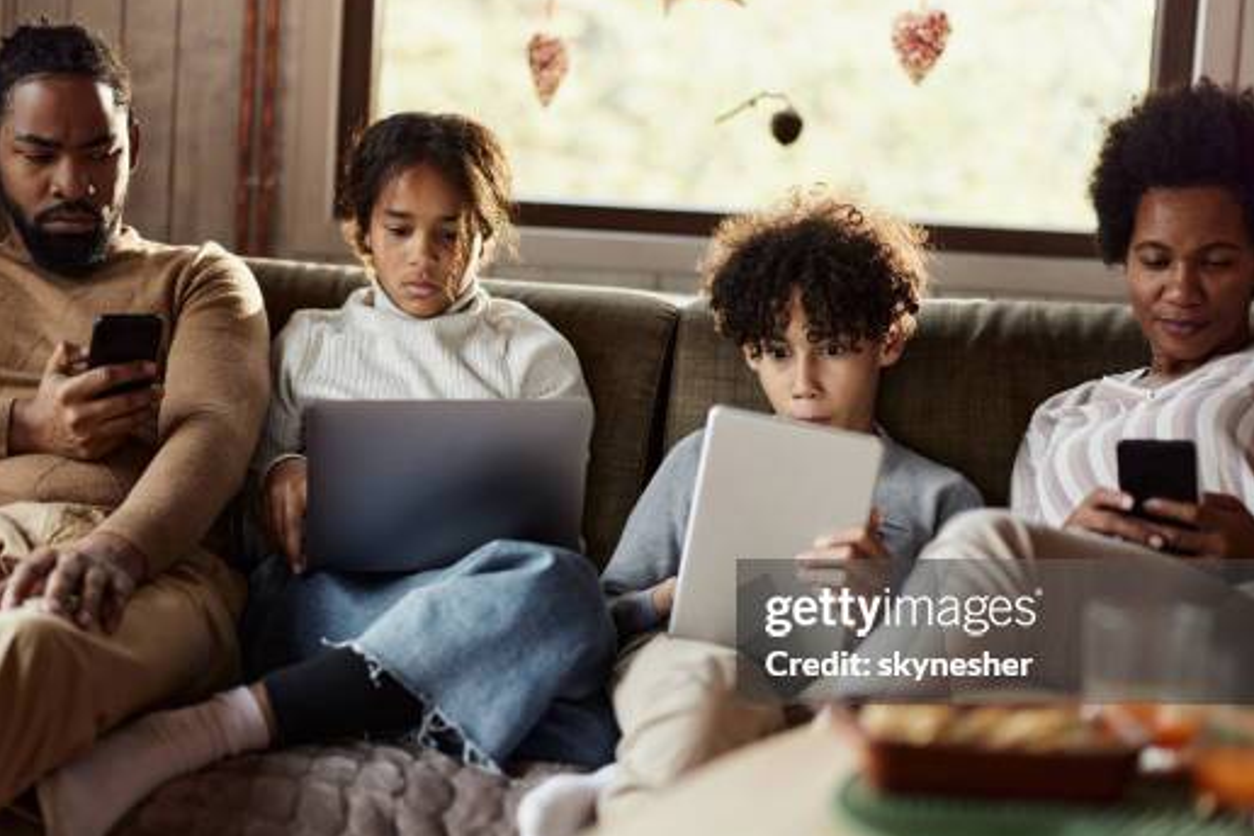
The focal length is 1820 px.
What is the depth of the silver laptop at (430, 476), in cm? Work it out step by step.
Edge pixels: (306, 484), (587, 482)
Actual size: about 33.9 cm
Size in the image = sqrt((587 - 306)^2 + (484 - 482)^2) = 281 px
Distance = focal length * actual size / size in the image = 1820 * 33.9 / 281 = 219.6 cm
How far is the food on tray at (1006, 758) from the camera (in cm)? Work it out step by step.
Edge pixels: (852, 738), (1141, 749)
Actual size: about 19.1 cm
Size in the image = sqrt((1141 - 852)^2 + (749 - 738)^2) = 289 px
Distance = focal length * actual size / size in the image = 1820 * 19.1 / 289 = 120.3 cm
